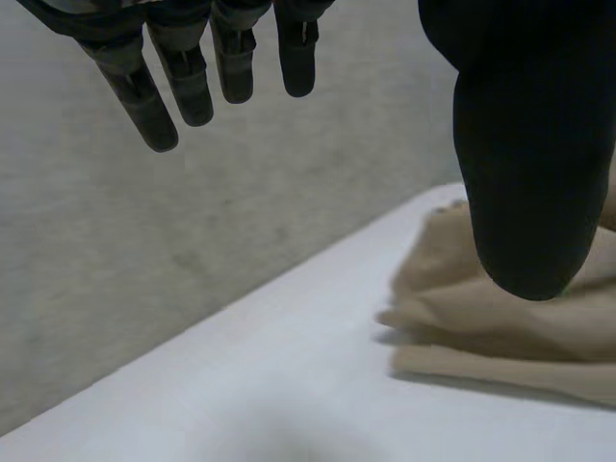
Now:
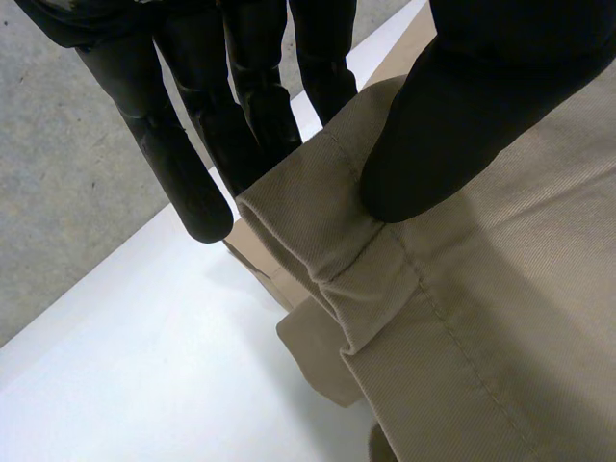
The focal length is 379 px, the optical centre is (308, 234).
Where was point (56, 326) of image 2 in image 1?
out of view
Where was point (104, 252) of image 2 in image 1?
[12, 423]
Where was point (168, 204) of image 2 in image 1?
[112, 373]
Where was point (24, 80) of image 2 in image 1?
[4, 227]
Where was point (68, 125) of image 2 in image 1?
[32, 275]
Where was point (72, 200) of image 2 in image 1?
[1, 355]
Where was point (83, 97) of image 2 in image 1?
[58, 250]
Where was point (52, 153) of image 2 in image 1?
[1, 301]
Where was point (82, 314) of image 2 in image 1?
out of view
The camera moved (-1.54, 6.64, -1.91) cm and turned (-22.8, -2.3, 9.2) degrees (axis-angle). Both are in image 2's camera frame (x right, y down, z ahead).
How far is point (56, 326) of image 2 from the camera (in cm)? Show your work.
In image 1: out of view, so can't triangulate
Depth by eye ≈ 56.2 cm
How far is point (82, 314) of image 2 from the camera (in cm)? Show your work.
In image 1: out of view, so can't triangulate
Depth by eye ≈ 55.5 cm
